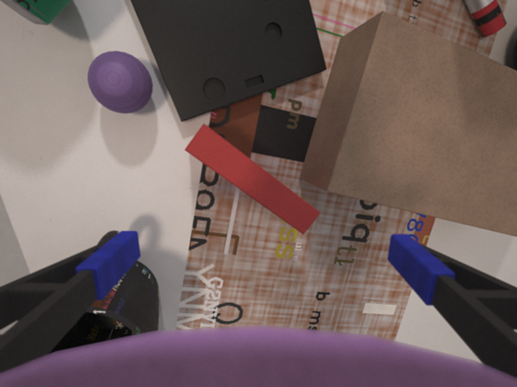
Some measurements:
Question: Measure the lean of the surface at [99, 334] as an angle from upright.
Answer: 8°.

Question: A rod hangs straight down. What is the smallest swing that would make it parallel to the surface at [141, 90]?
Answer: 38°.

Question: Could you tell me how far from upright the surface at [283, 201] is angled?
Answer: 90°.

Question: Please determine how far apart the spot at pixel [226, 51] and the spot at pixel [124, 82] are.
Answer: 0.078 metres.

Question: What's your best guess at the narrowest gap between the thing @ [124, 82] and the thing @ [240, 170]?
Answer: 0.039 metres.

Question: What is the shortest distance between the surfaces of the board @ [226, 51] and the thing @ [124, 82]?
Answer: 0.009 metres.

